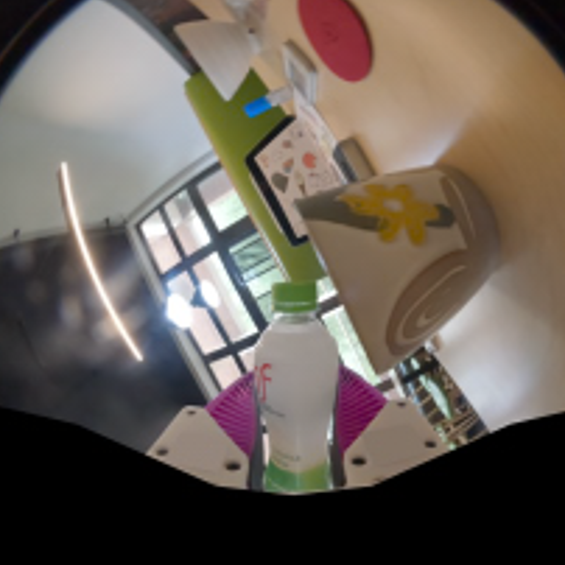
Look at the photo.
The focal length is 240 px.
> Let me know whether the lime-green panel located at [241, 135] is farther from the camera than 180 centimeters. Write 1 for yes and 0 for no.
0
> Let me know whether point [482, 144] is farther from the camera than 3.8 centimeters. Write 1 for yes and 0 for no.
1
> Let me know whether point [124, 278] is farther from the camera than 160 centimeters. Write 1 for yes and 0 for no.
1
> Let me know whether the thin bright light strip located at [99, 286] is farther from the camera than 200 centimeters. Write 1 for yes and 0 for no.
0
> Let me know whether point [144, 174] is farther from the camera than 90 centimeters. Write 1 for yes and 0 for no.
1
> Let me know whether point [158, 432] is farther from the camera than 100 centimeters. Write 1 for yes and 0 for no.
1
